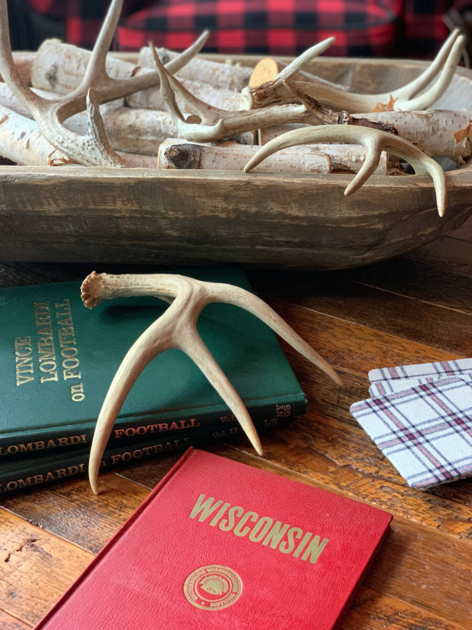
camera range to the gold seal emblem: 693 millimeters.
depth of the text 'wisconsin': 735 millimeters.
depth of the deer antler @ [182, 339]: 835 millimeters.
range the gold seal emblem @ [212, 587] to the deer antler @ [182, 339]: 225 millimeters.
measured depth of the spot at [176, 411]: 808 millimeters.
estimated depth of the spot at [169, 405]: 814 millimeters.
